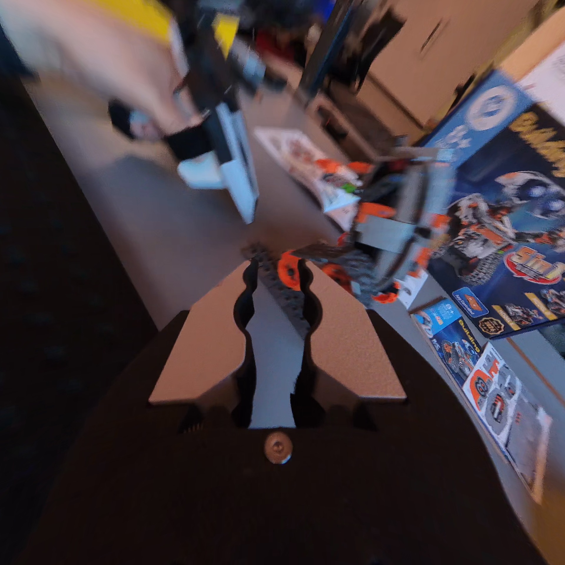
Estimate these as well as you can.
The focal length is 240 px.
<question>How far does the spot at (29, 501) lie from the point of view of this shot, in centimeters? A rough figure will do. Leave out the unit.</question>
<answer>10</answer>
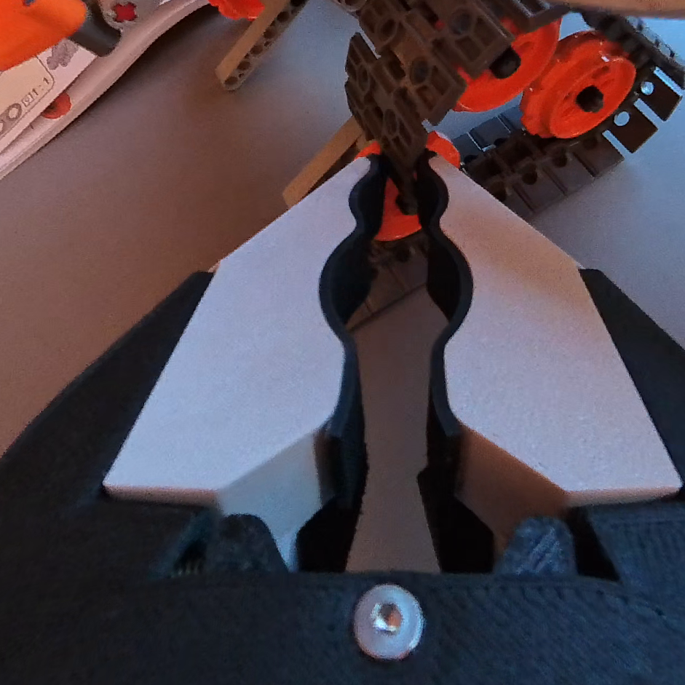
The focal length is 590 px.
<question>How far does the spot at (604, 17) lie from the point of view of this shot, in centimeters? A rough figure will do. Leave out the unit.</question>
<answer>12</answer>
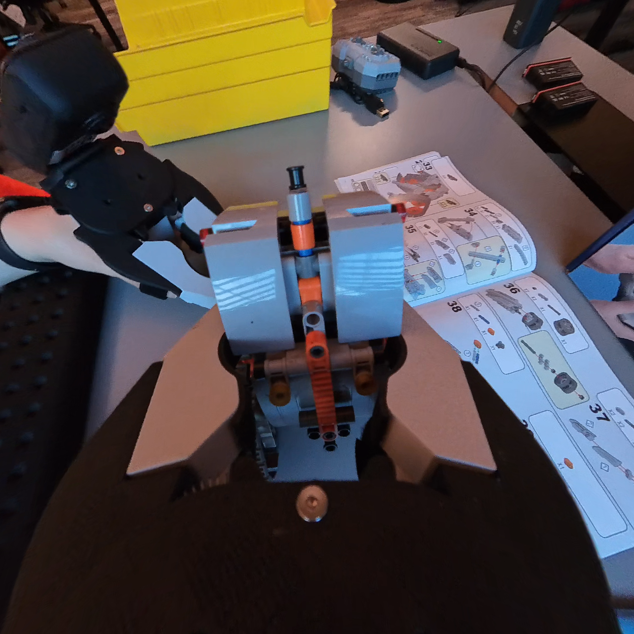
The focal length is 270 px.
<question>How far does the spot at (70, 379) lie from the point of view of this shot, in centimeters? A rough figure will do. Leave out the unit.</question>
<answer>22</answer>
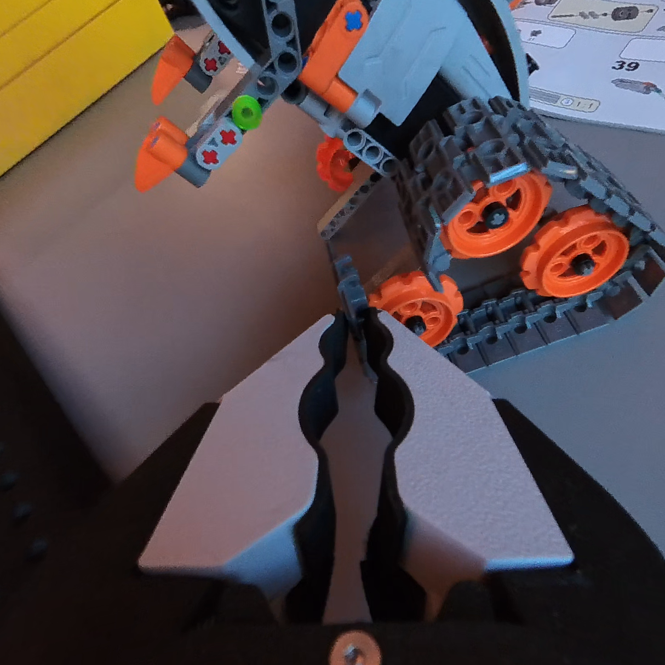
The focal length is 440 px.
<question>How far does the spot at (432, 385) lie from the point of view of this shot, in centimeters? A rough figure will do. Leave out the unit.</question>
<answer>10</answer>
